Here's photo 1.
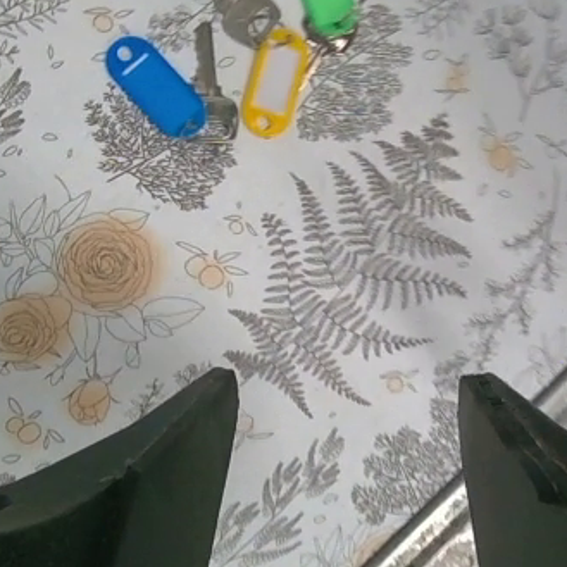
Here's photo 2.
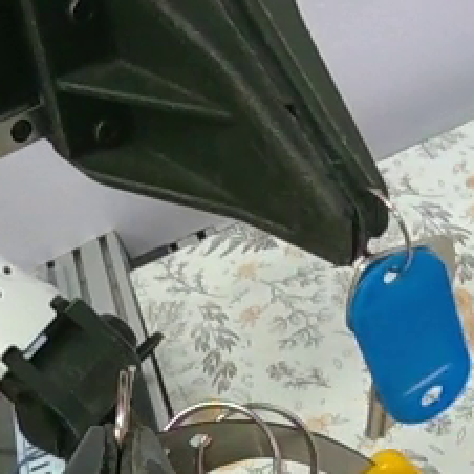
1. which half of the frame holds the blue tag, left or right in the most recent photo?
Right.
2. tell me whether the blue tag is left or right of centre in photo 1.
Left.
